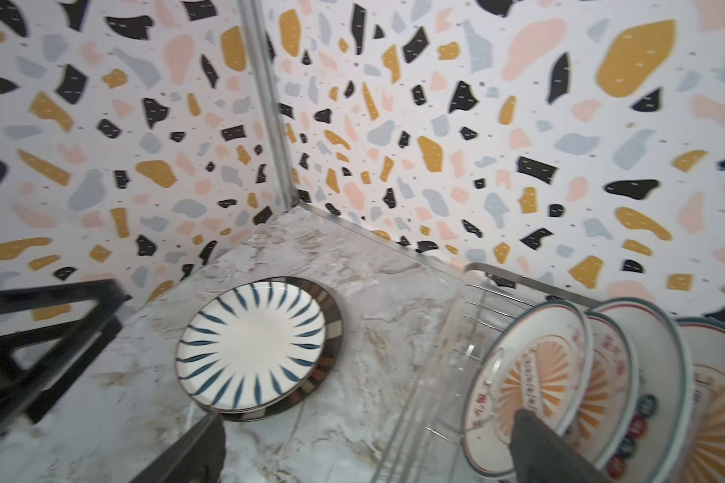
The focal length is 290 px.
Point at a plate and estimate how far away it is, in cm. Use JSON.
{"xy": [533, 374], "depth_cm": 29.6}
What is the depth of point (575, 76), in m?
0.338
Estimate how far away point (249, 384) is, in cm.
37.3
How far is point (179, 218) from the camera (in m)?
0.569
